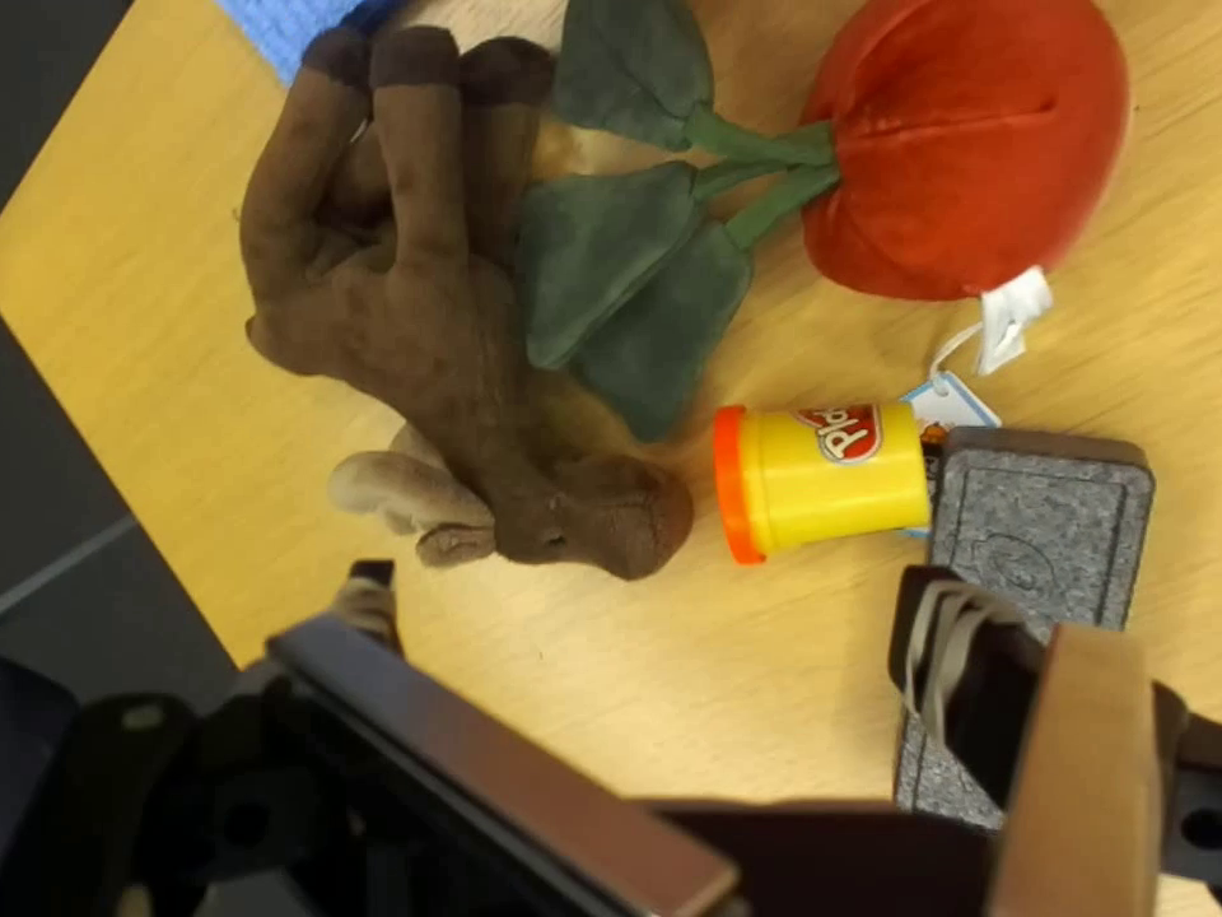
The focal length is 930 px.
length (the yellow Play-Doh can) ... 5.5 cm
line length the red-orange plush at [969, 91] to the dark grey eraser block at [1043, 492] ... 11.0 cm
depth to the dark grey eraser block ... 25.1 cm
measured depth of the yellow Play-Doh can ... 26.6 cm
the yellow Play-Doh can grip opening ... 3.7 cm
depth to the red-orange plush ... 20.6 cm
